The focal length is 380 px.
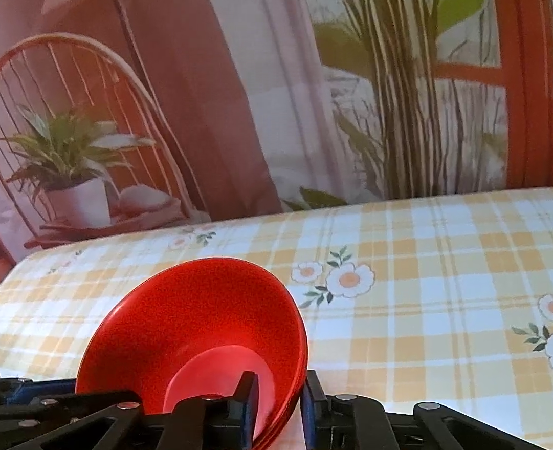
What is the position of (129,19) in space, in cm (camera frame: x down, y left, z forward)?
(-25.5, 17.2, 38.8)

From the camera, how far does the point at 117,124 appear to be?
1.588ft

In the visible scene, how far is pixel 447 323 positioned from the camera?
9.33 inches

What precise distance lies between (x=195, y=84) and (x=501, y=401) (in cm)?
43.6

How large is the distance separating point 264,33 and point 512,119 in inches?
11.01

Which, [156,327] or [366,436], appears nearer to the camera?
[366,436]

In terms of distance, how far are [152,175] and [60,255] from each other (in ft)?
0.608

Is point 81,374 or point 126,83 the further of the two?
point 126,83

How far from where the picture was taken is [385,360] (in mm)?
228

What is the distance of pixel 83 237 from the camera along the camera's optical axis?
64.0 centimetres

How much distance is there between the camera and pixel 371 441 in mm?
67

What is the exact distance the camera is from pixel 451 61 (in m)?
0.340

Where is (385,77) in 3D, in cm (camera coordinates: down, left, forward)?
(-16.0, -11.3, 37.3)

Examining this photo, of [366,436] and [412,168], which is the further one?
[412,168]

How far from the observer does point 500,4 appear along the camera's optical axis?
287 millimetres

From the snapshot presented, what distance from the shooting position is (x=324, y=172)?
18.47 inches

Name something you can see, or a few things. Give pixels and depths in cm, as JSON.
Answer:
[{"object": "yellow floral cloth", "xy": [501, 301], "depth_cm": 23.6}]

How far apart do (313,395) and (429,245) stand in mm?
239
